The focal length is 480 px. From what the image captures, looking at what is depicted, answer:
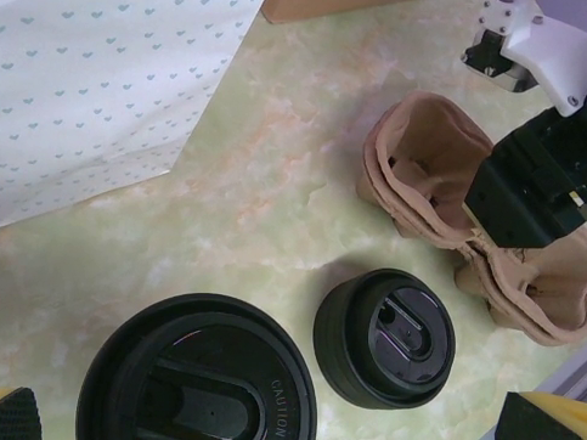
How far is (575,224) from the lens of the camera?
0.270 m

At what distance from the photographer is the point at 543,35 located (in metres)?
0.278

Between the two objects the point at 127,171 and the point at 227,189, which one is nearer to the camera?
the point at 127,171

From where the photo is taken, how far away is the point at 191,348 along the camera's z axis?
0.535 feet

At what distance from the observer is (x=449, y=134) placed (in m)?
0.375

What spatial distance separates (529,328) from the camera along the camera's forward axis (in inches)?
13.55

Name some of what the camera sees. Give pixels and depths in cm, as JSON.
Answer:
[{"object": "coffee", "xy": [198, 412], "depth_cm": 15.5}]

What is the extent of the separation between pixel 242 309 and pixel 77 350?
0.413 feet

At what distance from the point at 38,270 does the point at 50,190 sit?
49 millimetres

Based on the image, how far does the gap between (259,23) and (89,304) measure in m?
0.262

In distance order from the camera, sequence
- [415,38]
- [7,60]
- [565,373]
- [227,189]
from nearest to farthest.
[7,60], [227,189], [565,373], [415,38]

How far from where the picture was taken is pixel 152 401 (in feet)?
0.491

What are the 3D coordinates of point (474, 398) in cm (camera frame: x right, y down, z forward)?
(13.6, 13.4, 36.2)

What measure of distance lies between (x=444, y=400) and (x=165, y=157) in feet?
0.852

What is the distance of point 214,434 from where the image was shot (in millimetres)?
155

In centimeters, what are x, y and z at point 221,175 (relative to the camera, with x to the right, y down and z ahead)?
(-5.0, -3.1, 33.1)

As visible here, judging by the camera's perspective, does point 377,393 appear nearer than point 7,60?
No

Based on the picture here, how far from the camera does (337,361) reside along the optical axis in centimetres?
29.4
